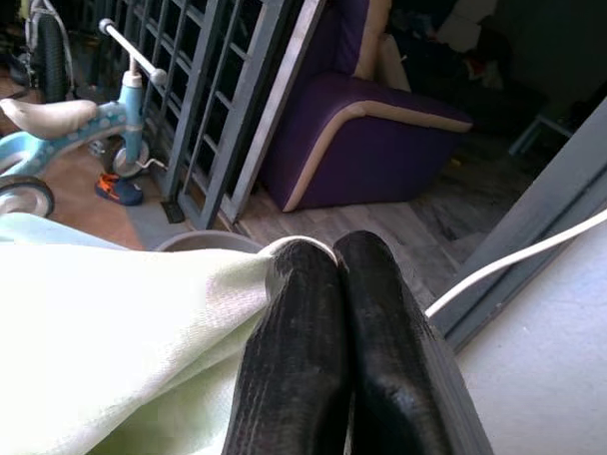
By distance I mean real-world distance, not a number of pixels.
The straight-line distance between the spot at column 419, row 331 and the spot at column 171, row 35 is 140.1cm.
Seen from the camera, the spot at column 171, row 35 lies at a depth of 124.7cm.
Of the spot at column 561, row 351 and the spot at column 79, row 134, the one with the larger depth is the spot at column 79, row 134.
